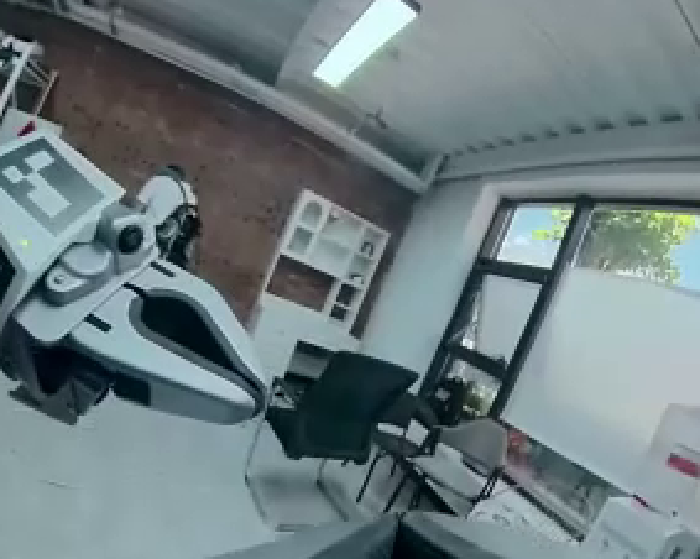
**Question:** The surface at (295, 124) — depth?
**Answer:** about 11.8 feet

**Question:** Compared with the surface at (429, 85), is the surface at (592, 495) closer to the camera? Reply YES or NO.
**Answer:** YES

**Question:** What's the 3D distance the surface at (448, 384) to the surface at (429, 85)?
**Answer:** about 8.0 feet

